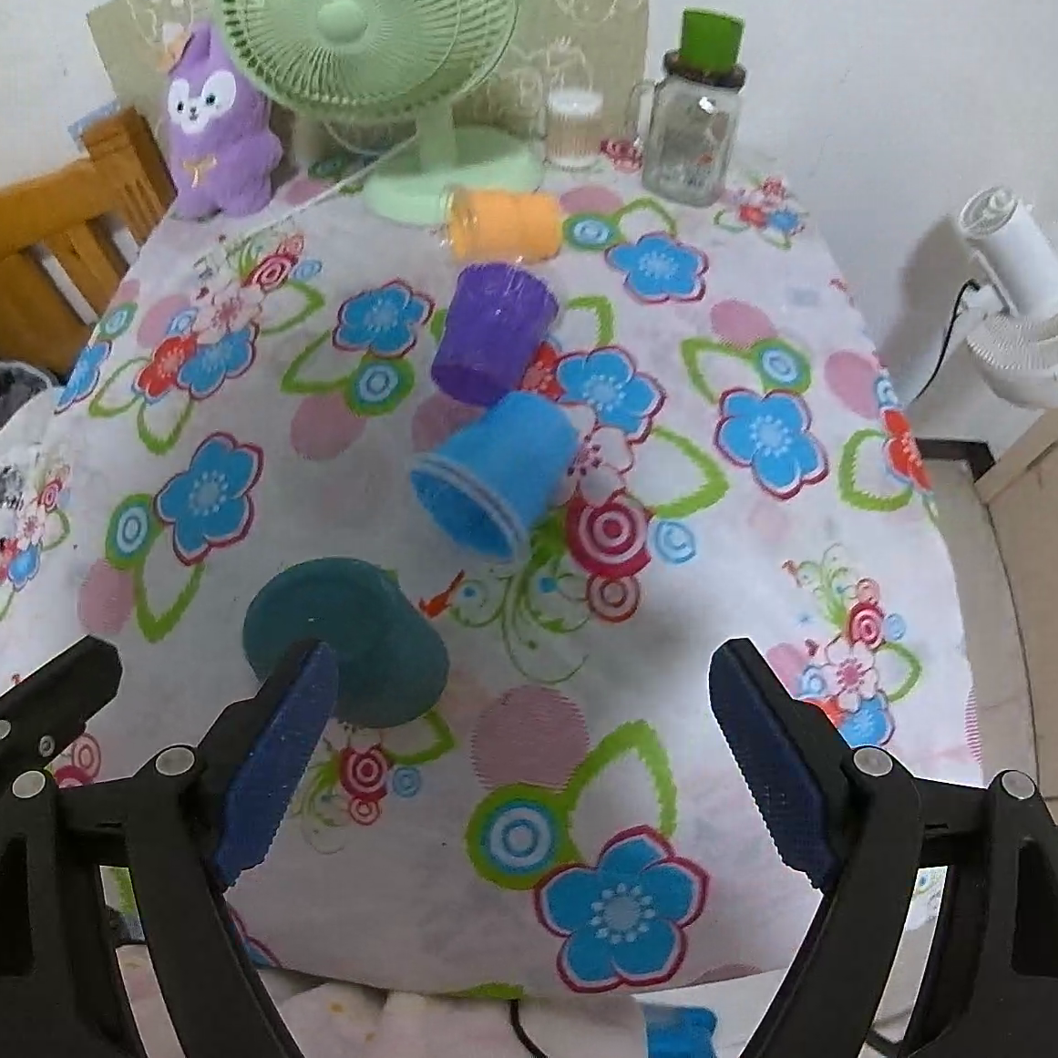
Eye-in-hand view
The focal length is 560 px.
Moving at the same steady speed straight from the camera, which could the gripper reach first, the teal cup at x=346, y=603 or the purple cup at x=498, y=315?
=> the teal cup
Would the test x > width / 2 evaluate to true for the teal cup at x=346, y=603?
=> no
